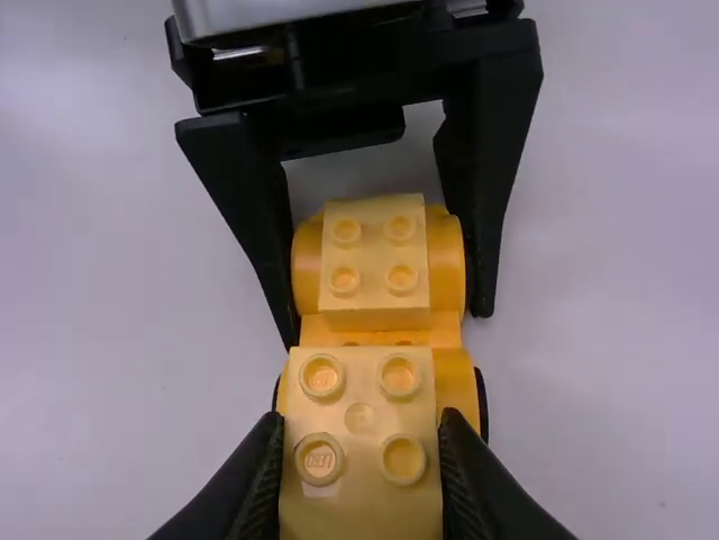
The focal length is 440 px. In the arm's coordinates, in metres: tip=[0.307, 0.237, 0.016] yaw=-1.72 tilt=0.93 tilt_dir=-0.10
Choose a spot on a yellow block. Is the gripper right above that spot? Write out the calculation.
Yellow block: at (361, 467)
Where the gripper would land: (364, 436)
Offset right in the picture ≈ 0.000 m
Offset up in the picture ≈ -0.007 m
Picture right, in the arm's axes = (cos(yaw), sin(yaw)) = (cos(-1.72), sin(-1.72)) = (-0.149, -0.989)
Picture up, in the arm's axes = (-sin(yaw), cos(yaw)) = (0.989, -0.149)
Move = offset right × picture right + offset up × picture up = 0.000 × (-0.149, -0.989) + (-0.007) × (0.989, -0.149) = (-0.007, 0.001) m
Goal = tip + move = (0.307, 0.237) + (-0.007, 0.001) = (0.300, 0.238) m
Distance to move = √((-0.007)² + 0.001²) = 0.007 m
Lined up (within 0.02 m)? 0.007 < 0.02, so yes
